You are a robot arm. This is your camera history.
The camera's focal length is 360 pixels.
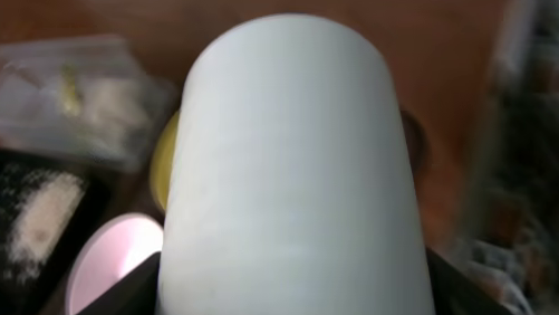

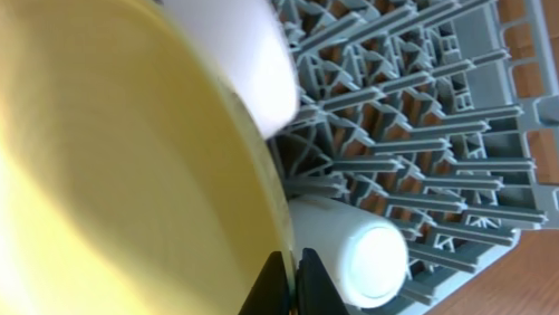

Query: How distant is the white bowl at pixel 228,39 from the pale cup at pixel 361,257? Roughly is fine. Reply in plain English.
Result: Straight-line distance, the pale cup at pixel 361,257 to the white bowl at pixel 228,39: 0.15 m.
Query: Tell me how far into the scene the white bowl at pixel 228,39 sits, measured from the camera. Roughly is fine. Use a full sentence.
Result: The z-distance from the camera to the white bowl at pixel 228,39 is 0.17 m.
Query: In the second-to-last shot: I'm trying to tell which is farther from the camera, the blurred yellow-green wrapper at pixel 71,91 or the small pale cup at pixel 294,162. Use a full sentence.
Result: Between the blurred yellow-green wrapper at pixel 71,91 and the small pale cup at pixel 294,162, the one lying at greater depth is the blurred yellow-green wrapper.
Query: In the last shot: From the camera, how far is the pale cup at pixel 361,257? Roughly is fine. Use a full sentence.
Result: The depth of the pale cup at pixel 361,257 is 0.22 m.
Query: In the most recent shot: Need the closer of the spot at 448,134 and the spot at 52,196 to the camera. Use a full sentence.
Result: Between the spot at 448,134 and the spot at 52,196, the one more in the foreground is the spot at 52,196.
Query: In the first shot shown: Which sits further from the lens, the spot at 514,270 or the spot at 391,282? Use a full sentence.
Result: Depth comparison of the spot at 391,282 and the spot at 514,270: the farther is the spot at 514,270.
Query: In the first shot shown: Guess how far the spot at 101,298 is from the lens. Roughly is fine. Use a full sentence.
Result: The z-distance from the camera to the spot at 101,298 is 0.07 m.
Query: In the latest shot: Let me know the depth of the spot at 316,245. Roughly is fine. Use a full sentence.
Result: The scene depth at the spot at 316,245 is 0.23 m.
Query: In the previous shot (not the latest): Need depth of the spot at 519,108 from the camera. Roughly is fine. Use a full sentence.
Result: The spot at 519,108 lies at roughly 0.30 m from the camera.
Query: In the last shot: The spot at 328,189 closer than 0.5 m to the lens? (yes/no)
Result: yes
